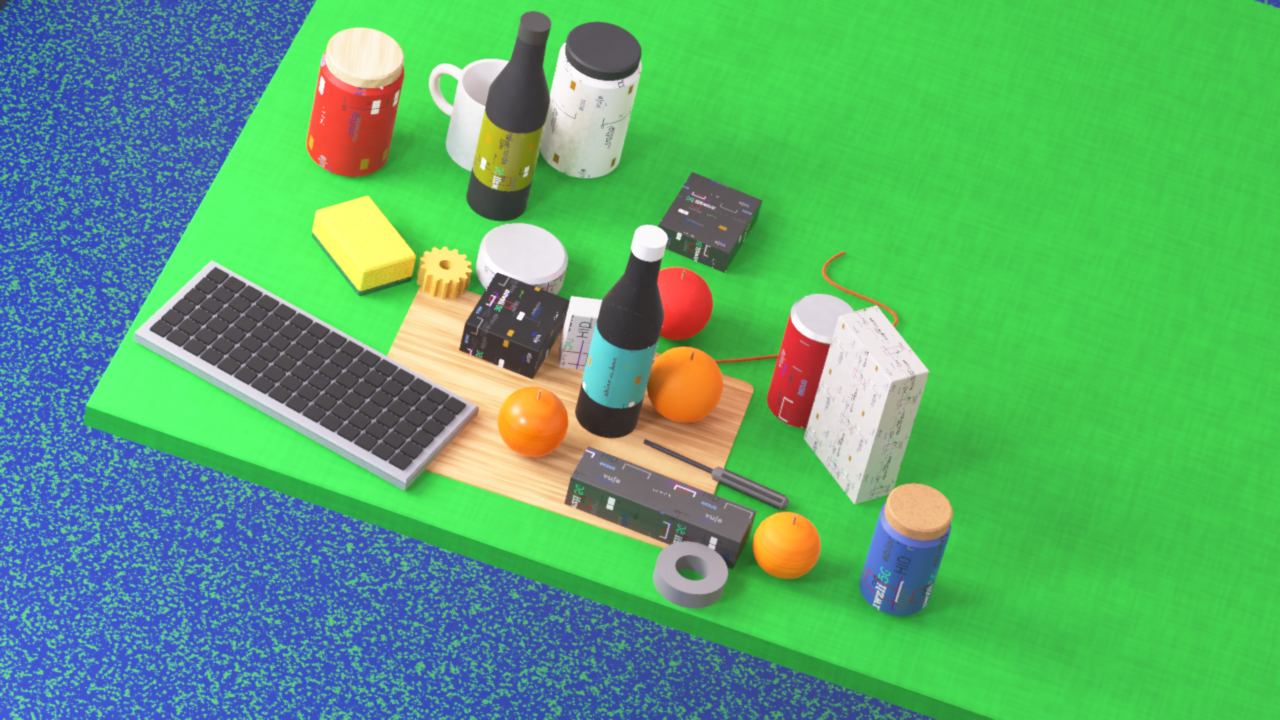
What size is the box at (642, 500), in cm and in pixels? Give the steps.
Actual size ~ 17.1 cm
Endpoints: (573, 473), (746, 541)
Size in the image = sqrt((746 - 573)**2 + (541 - 473)**2) = 186 px
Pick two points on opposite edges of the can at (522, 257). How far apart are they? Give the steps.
Actual size ~ 8.5 cm
Endpoints: (479, 254), (567, 261)
Size in the image = sqrt((567 - 479)**2 + (261 - 254)**2) = 88 px
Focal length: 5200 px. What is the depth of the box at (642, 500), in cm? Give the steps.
Depth = focal length * actual size / size in the image = 5200 * 17.1 / 186 = 478.1 cm
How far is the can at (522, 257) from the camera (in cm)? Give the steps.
Depth = focal length * actual size / size in the image = 5200 * 8.5 / 88 = 502.3 cm
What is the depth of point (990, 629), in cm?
477.6
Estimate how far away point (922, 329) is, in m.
5.056
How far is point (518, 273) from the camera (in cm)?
495.6
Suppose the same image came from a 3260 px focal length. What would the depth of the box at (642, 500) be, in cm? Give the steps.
Depth = focal length * actual size / size in the image = 3260 * 17.1 / 186 = 299.7 cm
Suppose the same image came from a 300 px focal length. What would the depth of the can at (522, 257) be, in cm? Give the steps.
Depth = focal length * actual size / size in the image = 300 * 8.5 / 88 = 29.0 cm
